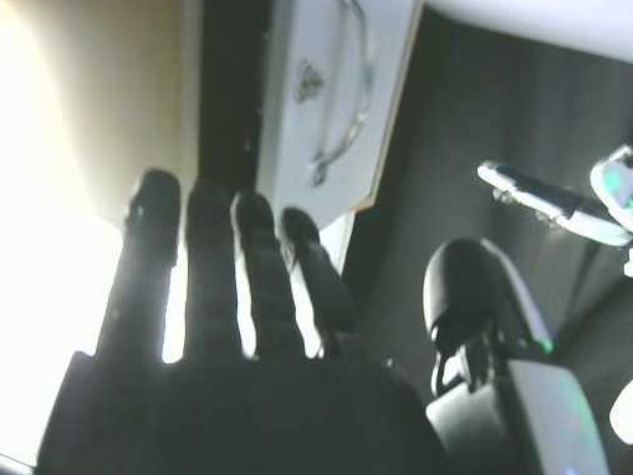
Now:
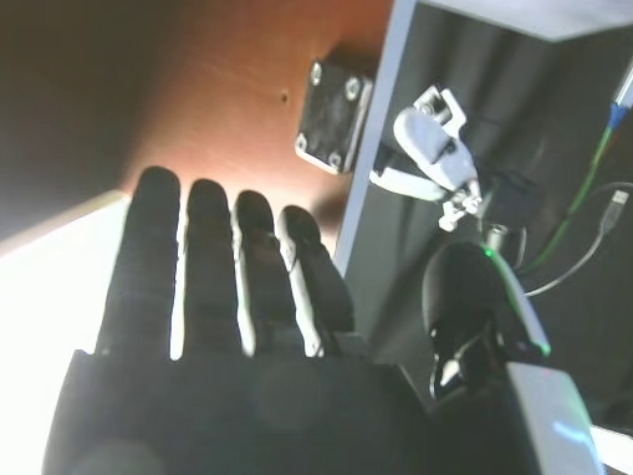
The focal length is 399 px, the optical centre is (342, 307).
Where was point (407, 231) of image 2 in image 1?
[577, 282]
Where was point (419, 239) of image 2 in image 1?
[589, 292]
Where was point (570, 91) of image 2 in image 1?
out of view
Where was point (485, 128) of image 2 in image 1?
out of view
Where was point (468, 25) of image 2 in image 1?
out of view
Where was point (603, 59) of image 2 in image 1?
out of view
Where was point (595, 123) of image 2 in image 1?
out of view
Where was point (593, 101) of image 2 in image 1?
out of view
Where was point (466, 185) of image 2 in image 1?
out of view
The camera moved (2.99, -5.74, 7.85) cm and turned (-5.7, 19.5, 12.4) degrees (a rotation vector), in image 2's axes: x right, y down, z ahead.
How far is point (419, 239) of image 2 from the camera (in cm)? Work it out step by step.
Same point in image 1: (589, 292)
Lens distortion: too large to triangulate
Depth by eye ≈ 100.6 cm
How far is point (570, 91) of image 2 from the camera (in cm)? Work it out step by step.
Same point in image 1: out of view, so can't triangulate
Depth by eye ≈ 83.0 cm
